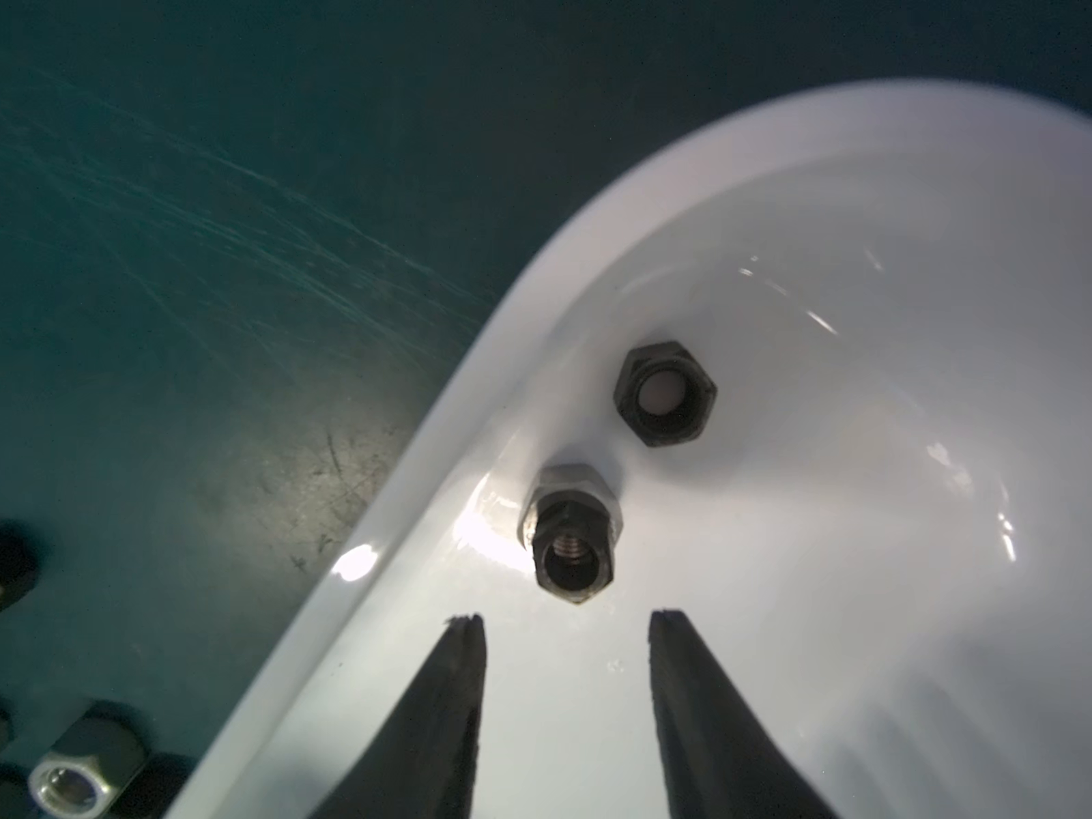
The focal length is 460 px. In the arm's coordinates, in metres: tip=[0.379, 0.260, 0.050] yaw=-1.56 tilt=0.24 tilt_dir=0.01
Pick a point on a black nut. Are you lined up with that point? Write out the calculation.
Black nut: at (665, 394)
Going straight down, the gripper lands at: (575, 615)
Error right in the picture ≈ 0.023 m
Error up in the picture ≈ 0.048 m
Picture right, in the arm's axes = (cos(yaw), sin(yaw)) = (cos(-1.56), sin(-1.56)) = (0.011, -1.000)
Picture up, in the arm's axes = (-sin(yaw), cos(yaw)) = (1.000, 0.011)
Move = error right × picture right + error up × picture up = 0.023 × (0.011, -1.000) + 0.048 × (1.000, 0.011) = (0.048, -0.022) m
Goal = tip + move = (0.379, 0.260) + (0.048, -0.022) = (0.427, 0.238) m
Distance to move = √(0.048² + (-0.022)²) = 0.053 m
Lined up (within 0.02 m)? 0.053 ≥ 0.02, so no
